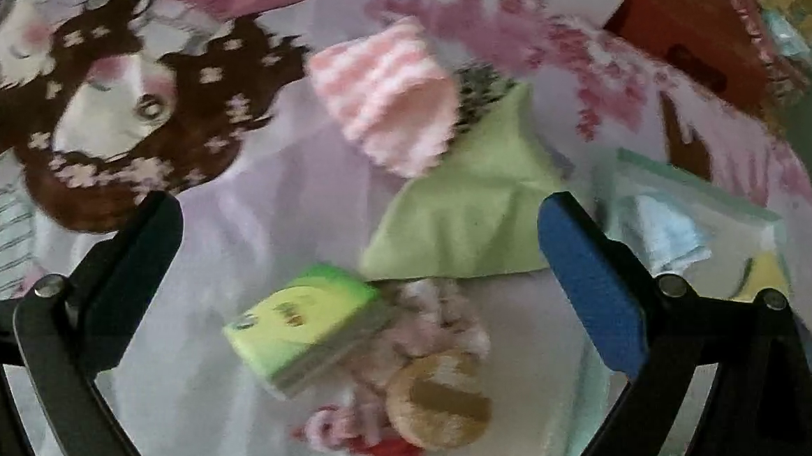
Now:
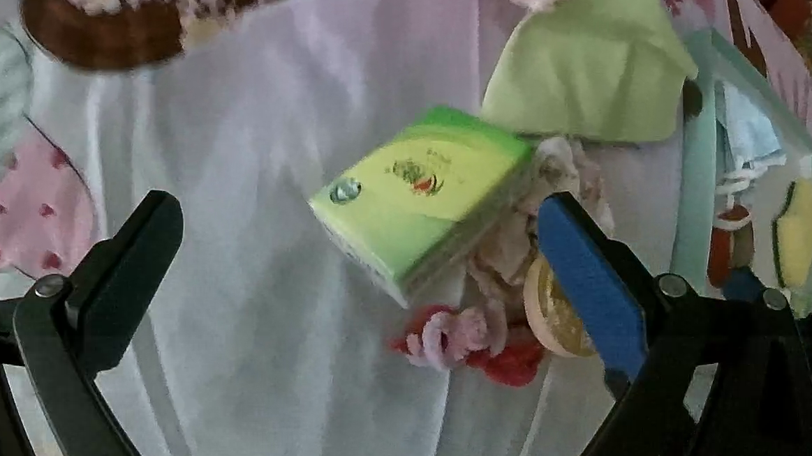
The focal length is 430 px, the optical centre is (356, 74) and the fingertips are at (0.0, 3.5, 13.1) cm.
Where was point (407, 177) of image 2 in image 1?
[286, 313]
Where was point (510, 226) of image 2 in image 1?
[380, 347]
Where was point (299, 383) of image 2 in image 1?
[222, 455]
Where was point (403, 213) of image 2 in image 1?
[280, 338]
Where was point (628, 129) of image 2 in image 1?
[512, 263]
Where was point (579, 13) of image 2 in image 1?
[458, 172]
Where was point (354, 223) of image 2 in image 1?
[250, 345]
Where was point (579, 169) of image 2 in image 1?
[443, 305]
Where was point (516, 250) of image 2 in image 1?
[390, 364]
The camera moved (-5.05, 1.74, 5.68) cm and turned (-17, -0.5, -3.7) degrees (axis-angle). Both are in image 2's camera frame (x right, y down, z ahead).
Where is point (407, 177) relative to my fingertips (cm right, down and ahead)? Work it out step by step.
Same point in image 1: (286, 313)
Lens distortion: too large to triangulate
Estimated depth ≈ 13.1 cm
Right of the camera = (x − centre x) × depth / focal length = (407 − 356) × 13.1 / 430 = 1.6 cm
Down from the camera = (y − centre y) × depth / focal length = (177 − 74) × 13.1 / 430 = 3.1 cm
From the fingertips = (right, down, depth) − fingertips = (1.6, 3.1, 13.1) − (0.0, 3.5, 13.1) = (1.6, -0.4, 0.0) cm
Between the fingers? yes
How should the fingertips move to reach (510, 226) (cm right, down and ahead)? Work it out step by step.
Same point in image 1: (380, 347)
Lens distortion: too large to triangulate
Estimated depth ≈ 14.1 cm
Right of the camera ≈ 5.5 cm
Down from the camera ≈ 5.5 cm
From the fingertips = (right, down, depth) − fingertips = (5.5, 5.5, 14.1) − (0.0, 3.5, 13.1) = (5.5, 2.0, 1.0) cm
Between the fingers? no
